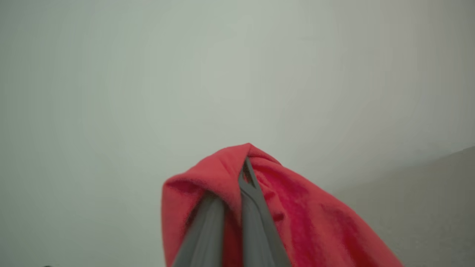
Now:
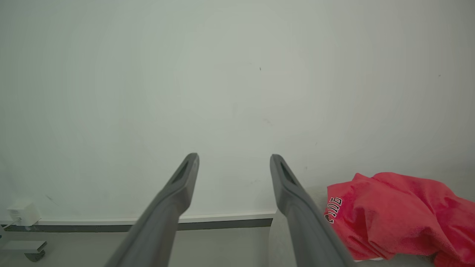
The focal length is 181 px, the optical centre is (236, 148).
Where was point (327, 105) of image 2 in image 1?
[273, 141]
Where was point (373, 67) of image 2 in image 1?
[299, 107]
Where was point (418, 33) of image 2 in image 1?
[324, 77]
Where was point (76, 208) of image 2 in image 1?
out of view
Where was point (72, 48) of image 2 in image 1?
[53, 133]
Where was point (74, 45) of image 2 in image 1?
[54, 131]
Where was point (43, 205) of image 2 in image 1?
out of view
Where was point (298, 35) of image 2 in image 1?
[237, 96]
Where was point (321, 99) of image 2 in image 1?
[267, 138]
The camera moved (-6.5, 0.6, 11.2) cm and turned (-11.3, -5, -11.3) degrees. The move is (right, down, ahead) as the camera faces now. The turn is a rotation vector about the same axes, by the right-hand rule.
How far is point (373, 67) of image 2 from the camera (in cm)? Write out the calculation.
In image 1: (299, 107)
Lens distortion: too large to triangulate
Depth by eye ≈ 51.2 cm
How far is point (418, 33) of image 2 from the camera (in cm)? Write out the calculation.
In image 1: (324, 77)
Lens distortion: too large to triangulate
Depth by eye ≈ 47.3 cm
